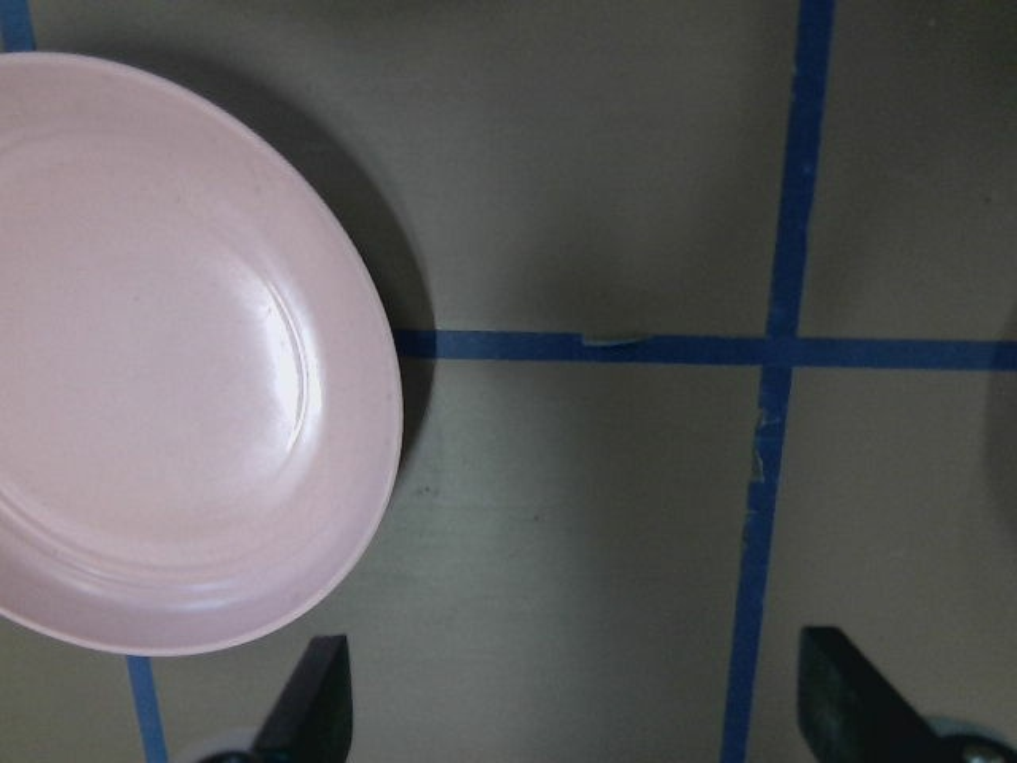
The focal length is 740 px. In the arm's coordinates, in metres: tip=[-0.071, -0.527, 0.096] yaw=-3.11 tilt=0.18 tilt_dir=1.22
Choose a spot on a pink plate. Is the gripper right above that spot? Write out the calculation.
Pink plate: at (202, 404)
Going straight down, the gripper lands at: (569, 466)
Error right in the picture ≈ -0.129 m
Error up in the picture ≈ 0.023 m
Picture right, in the arm's axes = (cos(yaw), sin(yaw)) = (cos(-3.11), sin(-3.11)) = (-1.000, -0.032)
Picture up, in the arm's axes = (-sin(yaw), cos(yaw)) = (0.032, -1.000)
Move = error right · picture right + error up · picture up = -0.129 · (-1.000, -0.032) + 0.023 · (0.032, -1.000) = (0.130, -0.019) m
New position = tip + move = (-0.071, -0.527) + (0.130, -0.019) = (0.059, -0.546) m
Length of the move = √(0.130² + (-0.019)²) = 0.131 m
Lined up (within 0.02 m)? 0.131 ≥ 0.02, so no
